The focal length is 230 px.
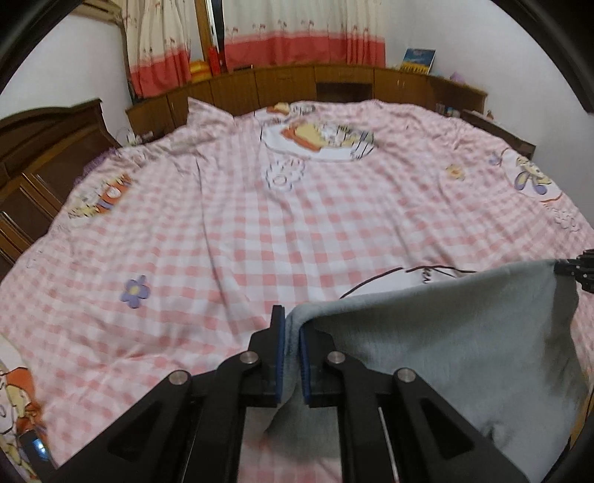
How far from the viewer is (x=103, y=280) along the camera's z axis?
280mm

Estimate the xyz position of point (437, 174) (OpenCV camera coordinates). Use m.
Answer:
(0.333, -0.175, 0.404)

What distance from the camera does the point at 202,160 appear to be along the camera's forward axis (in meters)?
0.540

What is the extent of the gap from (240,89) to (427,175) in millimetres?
1802

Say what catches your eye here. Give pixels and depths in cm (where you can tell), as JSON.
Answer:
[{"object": "book", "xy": [417, 61]}, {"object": "dark wooden headboard", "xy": [48, 148]}, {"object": "pink checked bed cover", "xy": [222, 230], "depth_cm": 32.8}, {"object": "grey pants", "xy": [445, 334]}]

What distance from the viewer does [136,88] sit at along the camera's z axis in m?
1.280

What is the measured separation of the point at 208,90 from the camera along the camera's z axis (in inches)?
57.80

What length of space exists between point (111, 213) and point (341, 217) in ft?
1.569

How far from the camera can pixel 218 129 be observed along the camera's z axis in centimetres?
71.9

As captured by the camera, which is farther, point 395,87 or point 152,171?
point 395,87

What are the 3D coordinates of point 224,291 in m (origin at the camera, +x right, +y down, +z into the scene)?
(-0.077, 0.046, 0.266)

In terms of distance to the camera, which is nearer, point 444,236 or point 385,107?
point 444,236

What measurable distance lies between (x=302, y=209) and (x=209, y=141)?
0.488 metres

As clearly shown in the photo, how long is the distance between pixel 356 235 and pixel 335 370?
10.76 inches

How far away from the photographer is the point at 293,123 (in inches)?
24.08

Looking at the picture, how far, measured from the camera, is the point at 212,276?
0.285 metres

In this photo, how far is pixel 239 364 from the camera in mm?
74

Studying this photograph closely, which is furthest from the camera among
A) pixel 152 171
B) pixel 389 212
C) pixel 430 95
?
pixel 430 95
